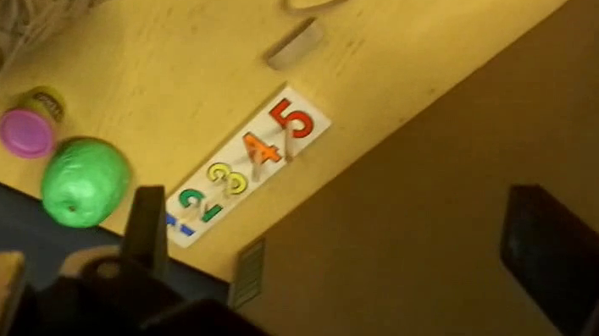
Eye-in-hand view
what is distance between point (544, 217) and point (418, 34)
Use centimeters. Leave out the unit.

37.1

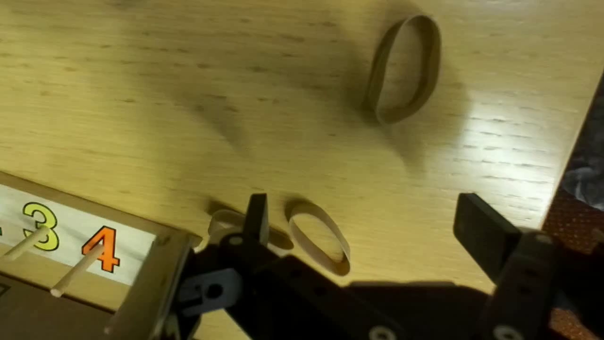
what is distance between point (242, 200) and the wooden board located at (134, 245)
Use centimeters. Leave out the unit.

7.9

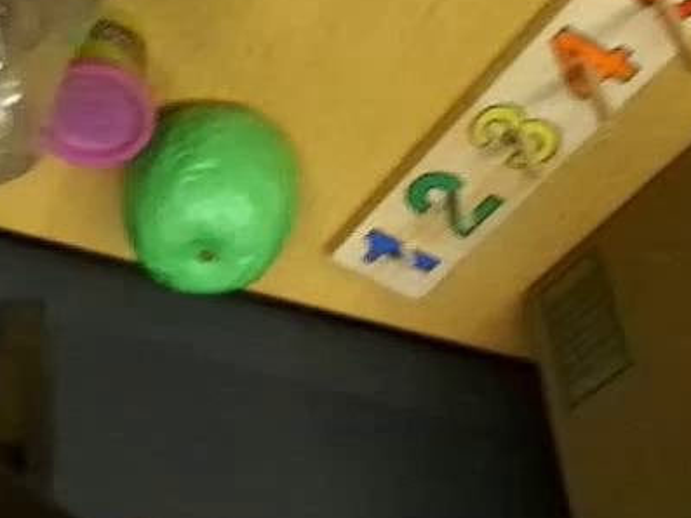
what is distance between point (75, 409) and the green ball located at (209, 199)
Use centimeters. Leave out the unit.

16.2

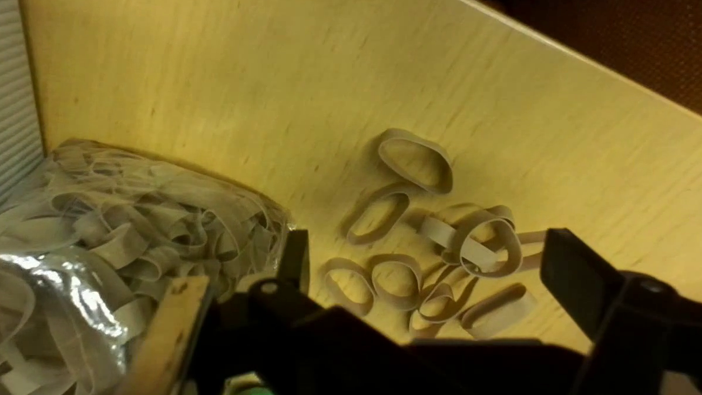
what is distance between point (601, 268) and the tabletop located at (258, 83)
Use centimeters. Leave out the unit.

20.1

